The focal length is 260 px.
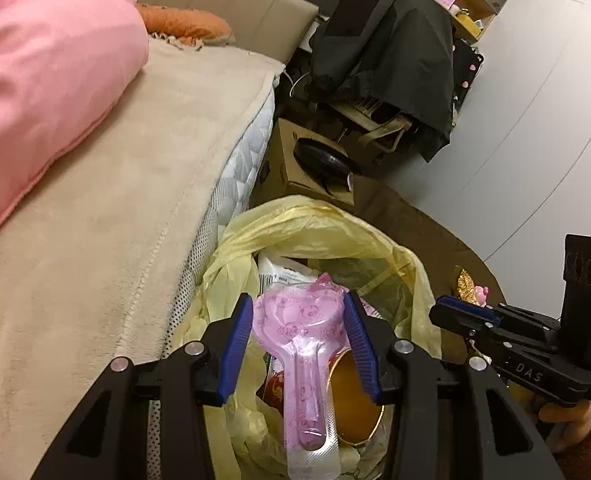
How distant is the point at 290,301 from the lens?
0.115 meters

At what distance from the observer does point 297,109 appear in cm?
135.3

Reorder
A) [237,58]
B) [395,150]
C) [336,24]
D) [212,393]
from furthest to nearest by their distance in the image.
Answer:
[395,150]
[336,24]
[237,58]
[212,393]

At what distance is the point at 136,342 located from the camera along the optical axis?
11.1cm

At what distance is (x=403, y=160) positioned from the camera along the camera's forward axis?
1.570 meters

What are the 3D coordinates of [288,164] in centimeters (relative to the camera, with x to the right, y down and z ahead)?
(-2.2, -22.8, 75.4)

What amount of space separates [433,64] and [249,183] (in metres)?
0.899

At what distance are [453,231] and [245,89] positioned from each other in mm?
1045

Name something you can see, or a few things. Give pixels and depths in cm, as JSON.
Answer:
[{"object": "open yellow trash bag", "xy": [311, 230], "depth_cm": 23.8}, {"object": "pink blister pack", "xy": [299, 347], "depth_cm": 9.9}]

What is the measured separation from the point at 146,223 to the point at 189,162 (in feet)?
0.306

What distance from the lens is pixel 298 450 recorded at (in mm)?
70

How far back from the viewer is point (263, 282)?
0.752 feet

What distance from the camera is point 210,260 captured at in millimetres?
194

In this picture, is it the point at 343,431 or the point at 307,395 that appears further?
the point at 343,431

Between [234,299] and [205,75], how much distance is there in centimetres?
48.6

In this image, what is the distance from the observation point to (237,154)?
299mm

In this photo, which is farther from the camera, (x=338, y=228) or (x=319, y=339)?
(x=338, y=228)

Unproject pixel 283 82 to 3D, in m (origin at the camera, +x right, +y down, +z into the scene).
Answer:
(-0.058, -0.740, 1.047)
